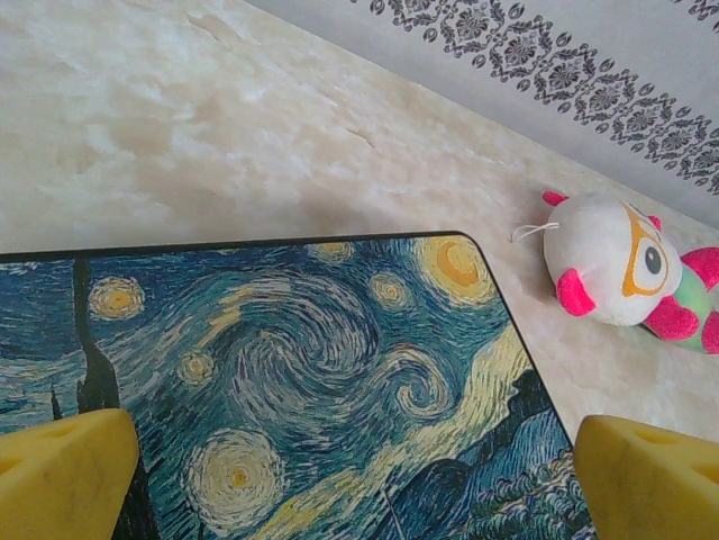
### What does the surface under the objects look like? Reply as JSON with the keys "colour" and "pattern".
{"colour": "pale beige", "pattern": "marbled"}

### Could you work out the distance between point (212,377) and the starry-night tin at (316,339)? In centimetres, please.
~4.3 cm

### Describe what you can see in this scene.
A flat item with rounded corners, printed with a swirling night-sky painting, fills much of the lower part of the view. A soft toy lies to its right, near a light grey area with a dark ornamental pattern. Two yellow gripper fingers show at the lower left and right edges.

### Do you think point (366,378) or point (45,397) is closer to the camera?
Point (45,397)

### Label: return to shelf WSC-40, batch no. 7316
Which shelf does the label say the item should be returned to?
WSC-40

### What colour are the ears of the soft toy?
Bright pink

